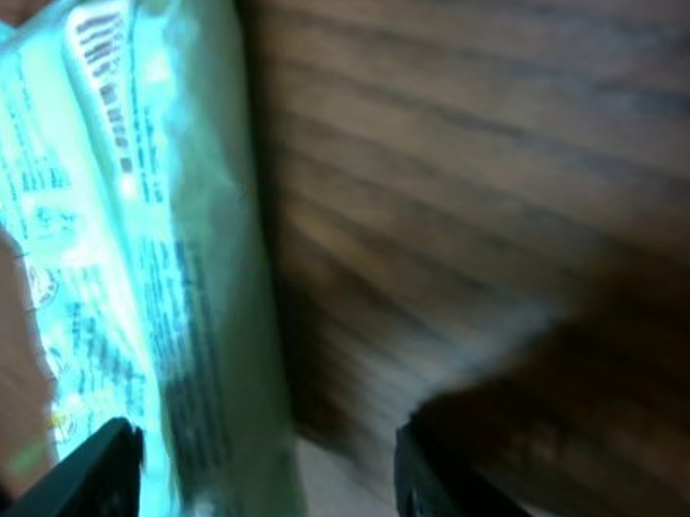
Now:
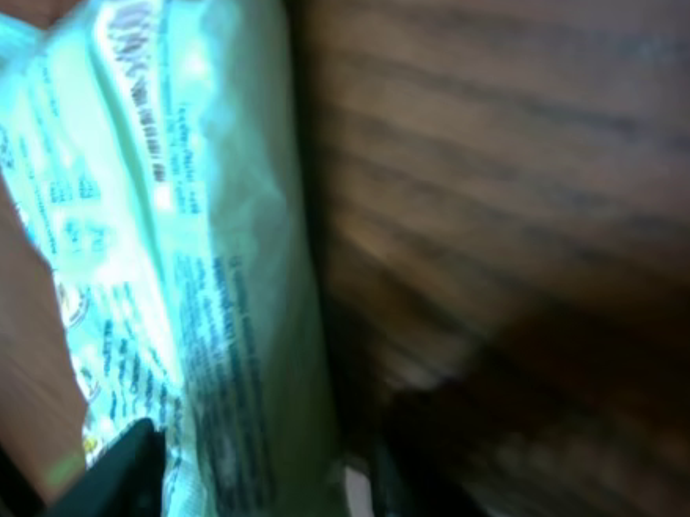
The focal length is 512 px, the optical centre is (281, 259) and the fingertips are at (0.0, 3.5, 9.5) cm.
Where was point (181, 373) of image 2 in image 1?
[145, 348]
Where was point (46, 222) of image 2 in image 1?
[18, 209]
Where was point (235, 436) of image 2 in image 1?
[194, 401]
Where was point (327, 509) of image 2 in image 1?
[277, 471]
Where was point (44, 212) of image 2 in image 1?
[17, 200]
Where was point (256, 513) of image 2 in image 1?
[214, 471]
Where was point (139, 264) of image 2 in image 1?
[106, 249]
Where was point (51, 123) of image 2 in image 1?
[24, 117]
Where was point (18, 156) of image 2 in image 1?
out of view
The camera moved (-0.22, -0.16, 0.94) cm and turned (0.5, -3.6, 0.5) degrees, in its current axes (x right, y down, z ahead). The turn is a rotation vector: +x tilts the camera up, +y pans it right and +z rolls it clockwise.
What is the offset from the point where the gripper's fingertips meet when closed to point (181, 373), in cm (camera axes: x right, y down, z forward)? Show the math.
In image 1: (145, 348)
Lens distortion: small
With the camera's turn undone = (145, 348) rotated by (-0.5, 3.6, -0.5) degrees = (180, 352)
Shift in y = 352 - 373 = -21 px
Pixels from centre = 352 - 259 = 93 px
Depth = (focal length * move down - pixels from centre * move ahead) / shift = (512 * (-0.16) - 93 * 0.94) / (-21) = (-81.92 - 87.42) / (-21) = -169.34 / (-21) = 8.1 cm
Right of the camera = (x - centre x) * depth / focal length = (181 - 281) * 8.1 / 512 = -1.6 cm
Down from the camera = (y - centre y) * depth / focal length = (373 - 259) * 8.1 / 512 = 1.8 cm
From the fingertips = (right, down, depth) - fingertips = (-1.6, 1.8, 8.1) - (0.0, 3.5, 9.5) = (-1.6, -1.7, -1.4) cm
Between the fingers? no
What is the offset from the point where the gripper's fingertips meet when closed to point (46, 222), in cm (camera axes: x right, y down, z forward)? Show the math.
In image 1: (18, 209)
Lens distortion: small
With the camera's turn undone = (18, 209) rotated by (-0.5, 3.6, -0.5) degrees = (57, 217)
Shift in x = 57 - 46 = 11 px
Pixels from centre = 57 - 281 = -224 px
Depth = (focal length * move right - pixels from centre * move ahead) / shift = (512 * (-0.22) - (-224) * 0.94) / 11 = (-112.64 - (-210.56)) / 11 = 97.92 / 11 = 8.9 cm
Right of the camera = (x - centre x) * depth / focal length = (46 - 281) * 8.9 / 512 = -4.1 cm
Down from the camera = (y - centre y) * depth / focal length = (222 - 259) * 8.9 / 512 = -0.6 cm
From the fingertips = (right, down, depth) - fingertips = (-4.1, -0.6, 8.9) - (0.0, 3.5, 9.5) = (-4.1, -4.1, -0.6) cm
Between the fingers? no
